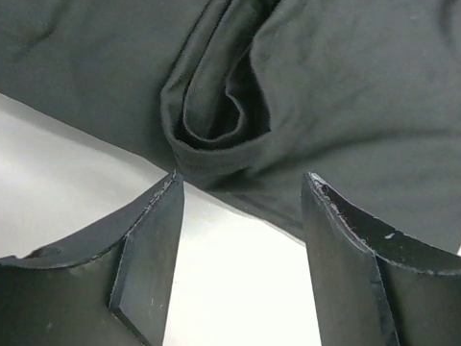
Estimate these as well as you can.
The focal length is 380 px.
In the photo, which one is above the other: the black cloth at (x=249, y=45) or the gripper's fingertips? the black cloth at (x=249, y=45)
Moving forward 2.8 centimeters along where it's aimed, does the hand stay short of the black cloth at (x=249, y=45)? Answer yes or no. yes
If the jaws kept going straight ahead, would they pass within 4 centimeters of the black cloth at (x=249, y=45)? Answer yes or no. yes
